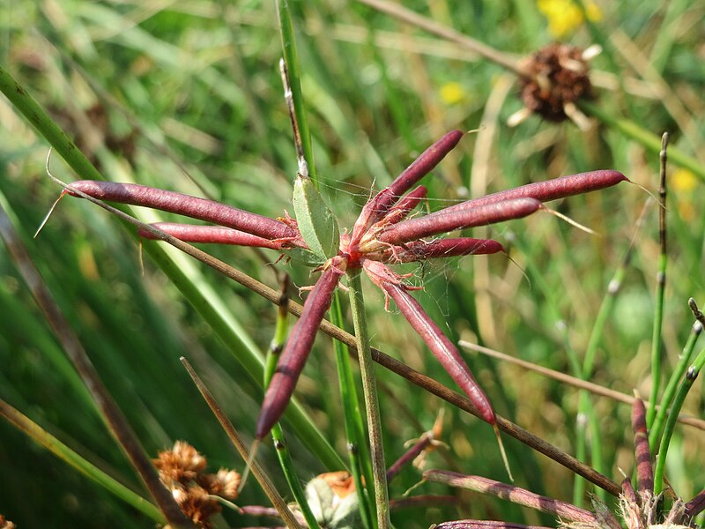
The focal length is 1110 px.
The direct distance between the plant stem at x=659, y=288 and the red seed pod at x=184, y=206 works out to 7cm.
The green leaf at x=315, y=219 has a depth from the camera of 11cm.
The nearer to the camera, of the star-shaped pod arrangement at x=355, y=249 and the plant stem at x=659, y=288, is the star-shaped pod arrangement.
